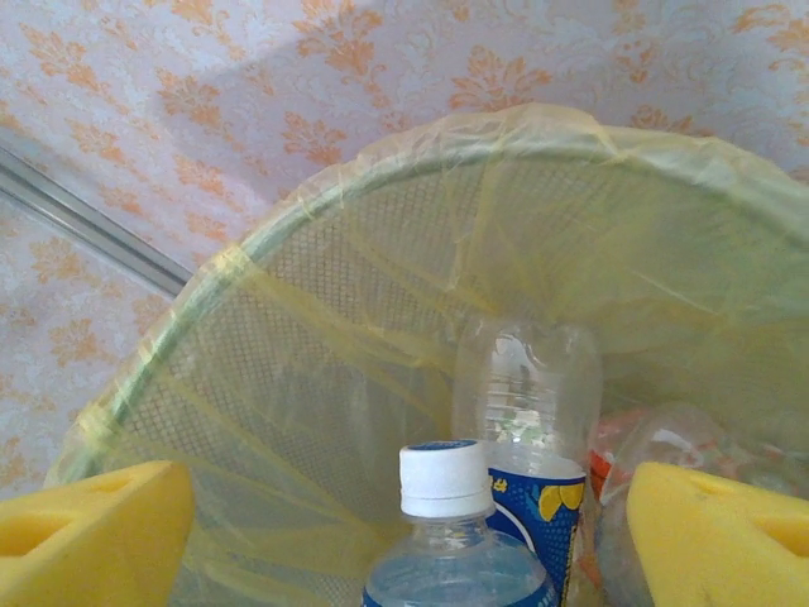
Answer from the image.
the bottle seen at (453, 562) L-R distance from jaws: right: 0.5 inches
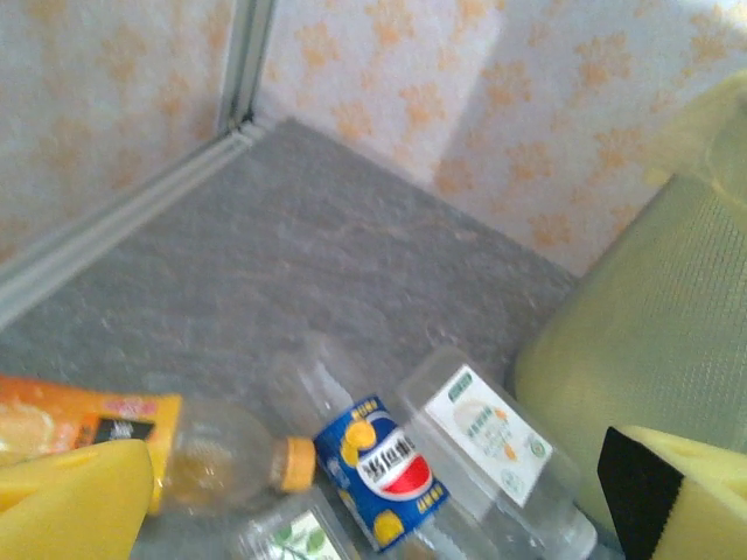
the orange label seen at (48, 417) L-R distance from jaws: left: 6.2 inches
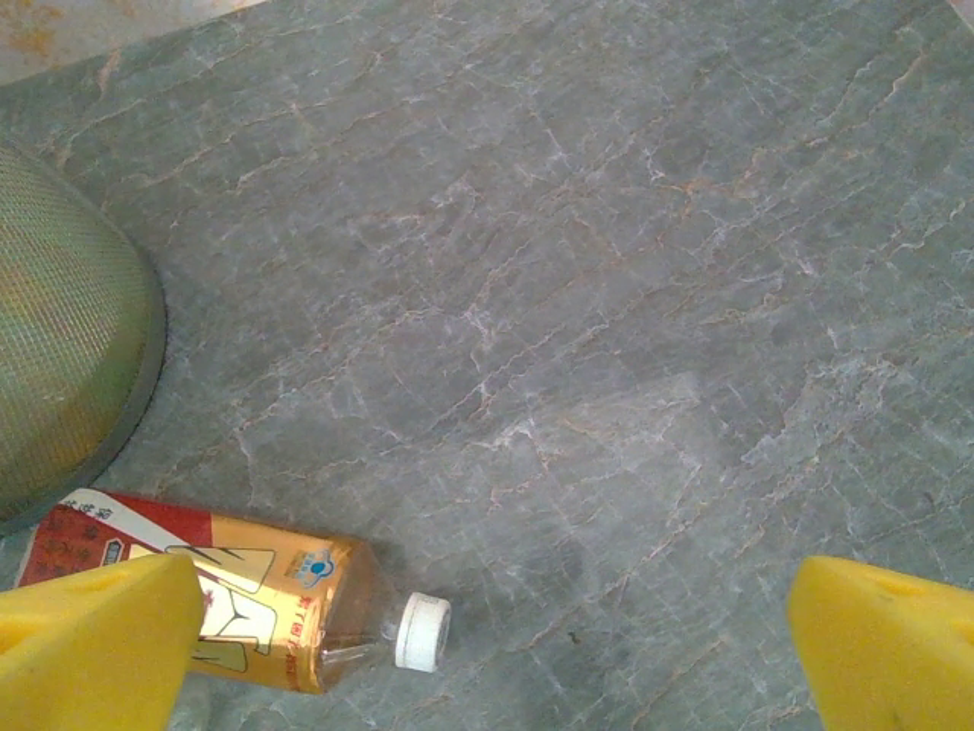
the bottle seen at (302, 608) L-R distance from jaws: left: 3.0 inches
